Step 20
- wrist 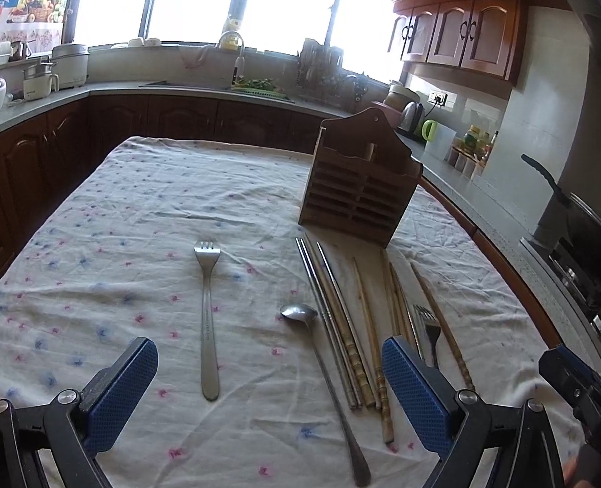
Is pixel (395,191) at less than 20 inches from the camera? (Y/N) Y
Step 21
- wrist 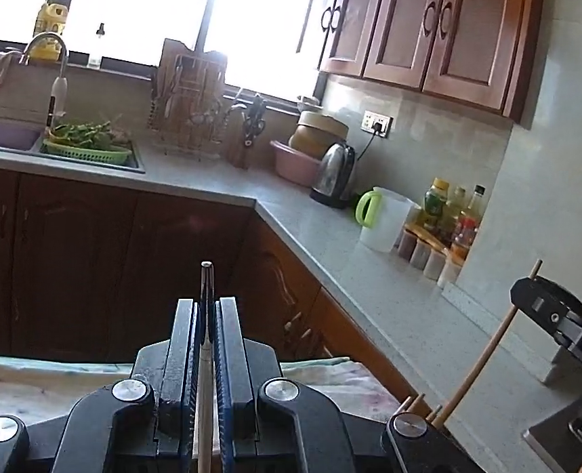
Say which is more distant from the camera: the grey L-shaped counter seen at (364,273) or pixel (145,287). Pixel (145,287)
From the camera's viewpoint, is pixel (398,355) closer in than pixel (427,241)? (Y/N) Y
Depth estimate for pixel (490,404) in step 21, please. Approximately 24.3 inches
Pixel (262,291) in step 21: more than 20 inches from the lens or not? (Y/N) Y
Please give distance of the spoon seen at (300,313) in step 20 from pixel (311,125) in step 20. Approximately 48.7 inches
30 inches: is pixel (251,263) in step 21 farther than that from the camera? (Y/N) Y
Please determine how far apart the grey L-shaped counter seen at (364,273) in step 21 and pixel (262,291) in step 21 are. Approximately 12.8 inches
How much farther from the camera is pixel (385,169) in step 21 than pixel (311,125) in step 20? 11.9 inches
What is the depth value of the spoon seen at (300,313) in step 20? Approximately 10.1 inches
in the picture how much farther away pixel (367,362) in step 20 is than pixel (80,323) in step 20 Approximately 2.4 inches
